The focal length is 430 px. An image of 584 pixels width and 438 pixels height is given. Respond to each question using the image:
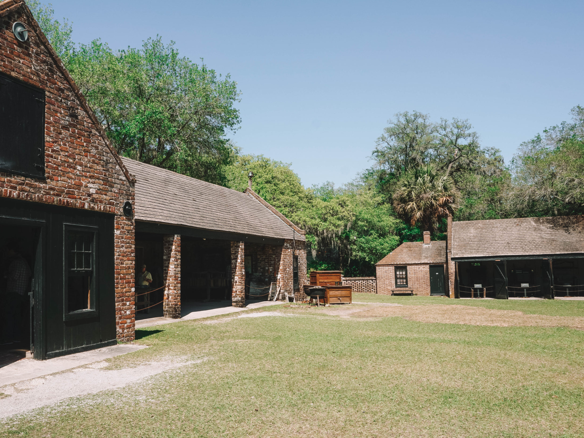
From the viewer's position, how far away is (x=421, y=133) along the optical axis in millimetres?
49732

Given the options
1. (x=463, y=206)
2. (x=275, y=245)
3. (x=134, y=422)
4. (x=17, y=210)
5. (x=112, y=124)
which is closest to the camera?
(x=134, y=422)

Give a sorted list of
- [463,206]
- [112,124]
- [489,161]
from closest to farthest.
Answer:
[112,124], [463,206], [489,161]

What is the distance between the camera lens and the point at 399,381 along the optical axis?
6.79 m

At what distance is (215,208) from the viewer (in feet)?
63.9

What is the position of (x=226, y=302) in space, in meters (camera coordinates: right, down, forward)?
(-3.34, 4.21, 21.81)

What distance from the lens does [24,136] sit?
7747mm

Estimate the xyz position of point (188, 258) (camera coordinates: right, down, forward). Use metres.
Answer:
(-5.51, 2.11, 22.83)

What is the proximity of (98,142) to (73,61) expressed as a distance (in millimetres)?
27255

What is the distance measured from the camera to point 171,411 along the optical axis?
5.35 m

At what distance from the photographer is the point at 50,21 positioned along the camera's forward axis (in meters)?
33.1

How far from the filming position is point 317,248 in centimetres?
3949

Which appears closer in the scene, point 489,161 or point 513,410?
point 513,410

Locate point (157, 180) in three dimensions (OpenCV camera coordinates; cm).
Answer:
(-533, -152, 1704)

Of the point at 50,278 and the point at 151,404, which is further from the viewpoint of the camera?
the point at 50,278

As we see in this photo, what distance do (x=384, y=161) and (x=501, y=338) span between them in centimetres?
4122

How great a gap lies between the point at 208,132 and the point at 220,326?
990 inches

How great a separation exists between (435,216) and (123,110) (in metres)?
26.3

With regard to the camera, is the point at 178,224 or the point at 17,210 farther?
the point at 178,224

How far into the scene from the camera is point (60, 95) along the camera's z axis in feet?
28.5

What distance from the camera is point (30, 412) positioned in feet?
17.4

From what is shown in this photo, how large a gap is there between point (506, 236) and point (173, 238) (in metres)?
23.8

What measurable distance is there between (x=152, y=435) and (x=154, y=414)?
0.70 meters
